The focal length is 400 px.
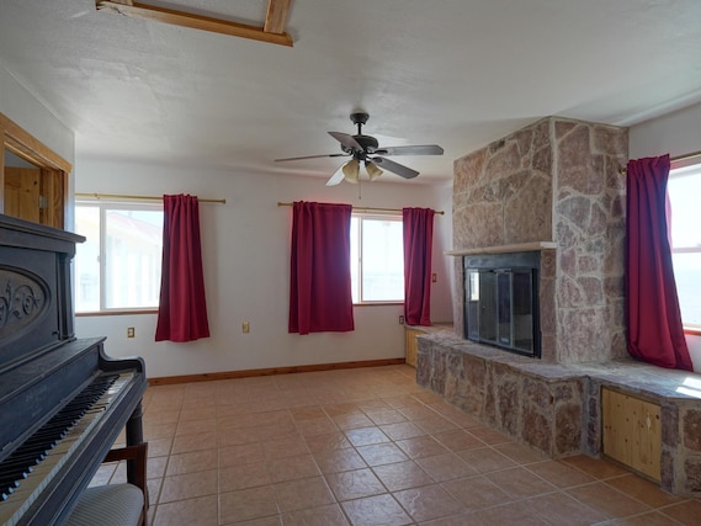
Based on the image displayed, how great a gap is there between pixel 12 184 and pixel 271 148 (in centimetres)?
198

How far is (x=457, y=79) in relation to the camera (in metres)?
2.37

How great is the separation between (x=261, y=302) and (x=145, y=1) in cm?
334

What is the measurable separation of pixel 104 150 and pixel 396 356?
395cm

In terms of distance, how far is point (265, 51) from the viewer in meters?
2.05

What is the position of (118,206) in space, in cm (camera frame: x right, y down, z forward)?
(-246, -60, 424)

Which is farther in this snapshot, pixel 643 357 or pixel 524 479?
pixel 643 357

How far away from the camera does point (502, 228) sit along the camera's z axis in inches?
136

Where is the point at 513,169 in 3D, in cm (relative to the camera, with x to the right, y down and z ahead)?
(137, -79, 331)

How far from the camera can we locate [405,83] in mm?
2408

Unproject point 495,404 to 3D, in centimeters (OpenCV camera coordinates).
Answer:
(113, 110, 306)

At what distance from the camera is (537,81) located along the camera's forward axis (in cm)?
239

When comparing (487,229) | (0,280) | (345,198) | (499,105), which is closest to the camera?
(0,280)

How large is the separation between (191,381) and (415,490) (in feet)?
9.90

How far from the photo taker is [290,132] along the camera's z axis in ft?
10.8

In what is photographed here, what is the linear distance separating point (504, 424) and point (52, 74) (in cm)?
376

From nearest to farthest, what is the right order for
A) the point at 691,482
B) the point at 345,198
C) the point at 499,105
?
the point at 691,482, the point at 499,105, the point at 345,198

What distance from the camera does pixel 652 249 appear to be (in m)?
2.80

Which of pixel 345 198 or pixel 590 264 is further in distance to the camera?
pixel 345 198

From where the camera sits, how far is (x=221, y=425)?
3202 millimetres

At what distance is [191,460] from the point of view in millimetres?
2634

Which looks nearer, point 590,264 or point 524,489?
point 524,489

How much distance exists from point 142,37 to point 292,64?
29.2 inches
